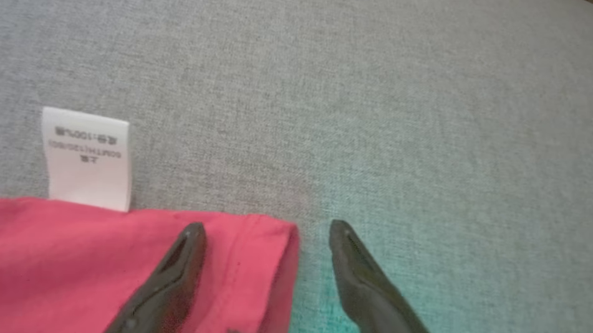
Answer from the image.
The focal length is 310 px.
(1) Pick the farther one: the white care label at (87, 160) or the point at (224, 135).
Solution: point at (224, 135)
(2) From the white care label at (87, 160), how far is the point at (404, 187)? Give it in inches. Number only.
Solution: 4.7
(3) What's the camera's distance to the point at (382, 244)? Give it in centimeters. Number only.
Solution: 11.9
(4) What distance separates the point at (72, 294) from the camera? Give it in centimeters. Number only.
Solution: 8.1
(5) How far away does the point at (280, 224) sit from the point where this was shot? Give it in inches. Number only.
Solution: 4.0
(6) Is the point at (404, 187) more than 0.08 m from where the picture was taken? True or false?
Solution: true
